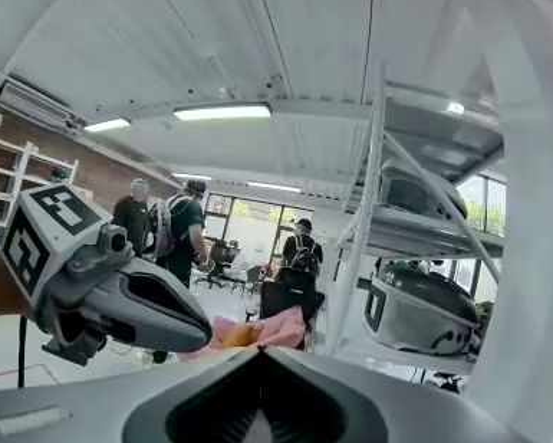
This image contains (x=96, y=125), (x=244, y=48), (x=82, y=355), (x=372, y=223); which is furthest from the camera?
(x=96, y=125)

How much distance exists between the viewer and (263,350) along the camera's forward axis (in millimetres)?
99

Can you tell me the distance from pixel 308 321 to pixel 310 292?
26.2 centimetres

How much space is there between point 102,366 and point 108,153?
15.405ft

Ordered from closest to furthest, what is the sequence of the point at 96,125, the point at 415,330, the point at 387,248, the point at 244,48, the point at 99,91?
the point at 415,330 < the point at 387,248 < the point at 244,48 < the point at 99,91 < the point at 96,125

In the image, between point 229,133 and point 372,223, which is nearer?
point 372,223

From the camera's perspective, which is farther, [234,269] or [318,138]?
[234,269]

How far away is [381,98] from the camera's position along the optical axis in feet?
2.192

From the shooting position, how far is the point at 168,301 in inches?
7.65

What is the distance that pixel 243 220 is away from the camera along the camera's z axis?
16.900 feet

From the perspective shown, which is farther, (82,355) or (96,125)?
(96,125)

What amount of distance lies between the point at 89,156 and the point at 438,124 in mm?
5953

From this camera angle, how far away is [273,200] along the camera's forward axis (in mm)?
5051

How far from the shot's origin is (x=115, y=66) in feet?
6.522

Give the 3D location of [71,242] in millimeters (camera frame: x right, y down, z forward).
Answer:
(-156, 13, 127)

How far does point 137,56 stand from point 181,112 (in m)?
0.828

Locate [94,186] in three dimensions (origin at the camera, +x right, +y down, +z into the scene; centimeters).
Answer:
(-418.7, -90.0, 413.0)

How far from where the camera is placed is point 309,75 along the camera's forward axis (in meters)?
1.935

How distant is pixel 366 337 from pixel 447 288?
32.1 centimetres

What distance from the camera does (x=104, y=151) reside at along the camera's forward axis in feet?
13.488

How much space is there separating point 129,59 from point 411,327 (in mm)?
3265

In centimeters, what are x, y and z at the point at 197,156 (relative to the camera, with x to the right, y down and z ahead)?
(-171.7, -145.6, 456.6)

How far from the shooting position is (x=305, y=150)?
3.507m
